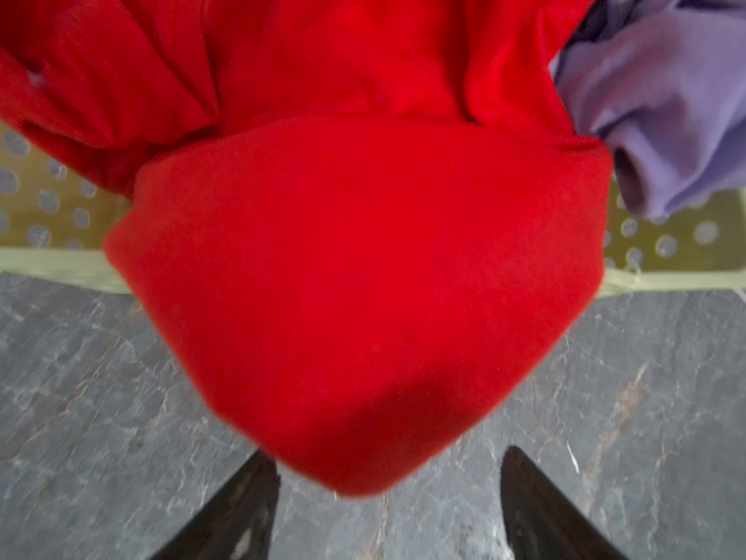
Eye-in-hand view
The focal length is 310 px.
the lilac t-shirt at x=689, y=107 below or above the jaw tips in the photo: above
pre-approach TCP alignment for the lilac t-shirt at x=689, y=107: right 3.6 inches; up 3.5 inches
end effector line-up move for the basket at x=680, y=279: right 3.9 inches; up 1.6 inches
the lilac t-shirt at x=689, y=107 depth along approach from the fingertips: 1.7 inches
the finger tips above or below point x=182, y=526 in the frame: above
